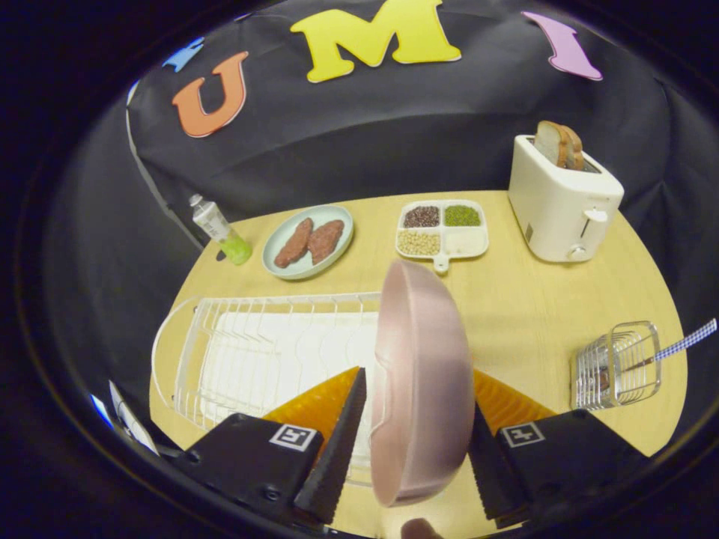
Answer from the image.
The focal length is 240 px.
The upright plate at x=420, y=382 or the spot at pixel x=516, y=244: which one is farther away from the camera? The spot at pixel x=516, y=244, it's more distant.
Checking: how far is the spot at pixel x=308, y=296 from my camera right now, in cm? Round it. I'd say 32 centimeters.
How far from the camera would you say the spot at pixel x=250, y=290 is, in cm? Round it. It's roughly 46 centimeters from the lens.
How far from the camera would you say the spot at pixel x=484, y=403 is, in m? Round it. Close to 0.08 meters.
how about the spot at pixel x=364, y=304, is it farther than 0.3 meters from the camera yes
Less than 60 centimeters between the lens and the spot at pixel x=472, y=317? yes
